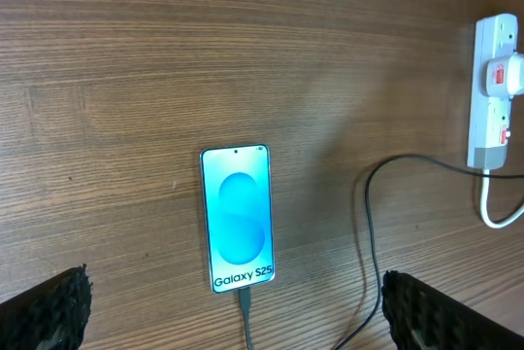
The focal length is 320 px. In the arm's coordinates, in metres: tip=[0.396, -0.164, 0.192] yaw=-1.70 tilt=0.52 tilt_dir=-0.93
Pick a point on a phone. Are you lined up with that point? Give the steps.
Phone: at (235, 165)
Where the gripper would land: (154, 191)
Gap right in the image ≈ 0.076 m
Gap up in the image ≈ 0.023 m
Image right, in the arm's axes = (cos(yaw), sin(yaw)) = (cos(-1.70), sin(-1.70)) = (-0.129, -0.992)
Image up, in the arm's axes = (-sin(yaw), cos(yaw)) = (0.992, -0.129)
Move = gap right × image right + gap up × image up = 0.076 × (-0.129, -0.992) + 0.023 × (0.992, -0.129) = (0.013, -0.078) m
Target = tip + move = (0.396, -0.164) + (0.013, -0.078) = (0.409, -0.242) m
Length of the move = √(0.013² + (-0.078)²) = 0.079 m
Lined up (within 0.02 m)? 0.079 ≥ 0.02, so no
